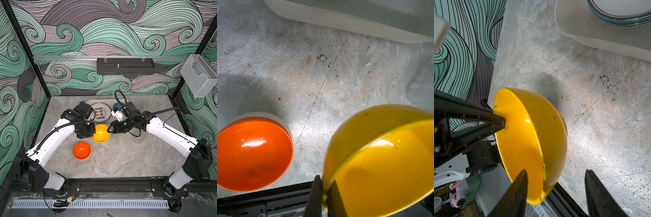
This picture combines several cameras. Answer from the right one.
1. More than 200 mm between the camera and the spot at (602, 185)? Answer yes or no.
No
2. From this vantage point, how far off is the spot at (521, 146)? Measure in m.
0.185 m
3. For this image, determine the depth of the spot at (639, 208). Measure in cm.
21.1 cm
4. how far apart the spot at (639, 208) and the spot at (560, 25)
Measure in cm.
35.8 cm
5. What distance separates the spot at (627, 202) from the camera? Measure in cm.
22.4 cm
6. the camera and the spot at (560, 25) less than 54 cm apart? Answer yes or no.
Yes
